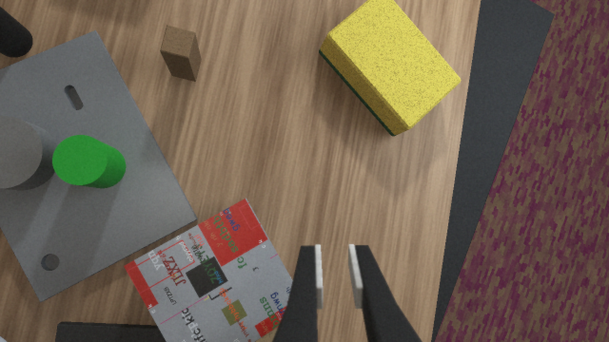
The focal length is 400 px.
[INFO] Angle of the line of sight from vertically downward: 11 deg
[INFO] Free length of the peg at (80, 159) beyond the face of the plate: 49 mm
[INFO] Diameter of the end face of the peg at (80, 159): 35 mm
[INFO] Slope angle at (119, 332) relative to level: 1 deg
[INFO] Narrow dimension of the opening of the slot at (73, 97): 8 mm
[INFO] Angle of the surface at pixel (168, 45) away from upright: 90 deg
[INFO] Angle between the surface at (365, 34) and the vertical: 90 deg
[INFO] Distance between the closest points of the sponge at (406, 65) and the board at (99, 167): 167 mm
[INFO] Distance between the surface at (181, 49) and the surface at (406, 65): 187 mm
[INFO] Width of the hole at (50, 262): 13 mm
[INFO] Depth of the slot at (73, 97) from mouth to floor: 8 mm
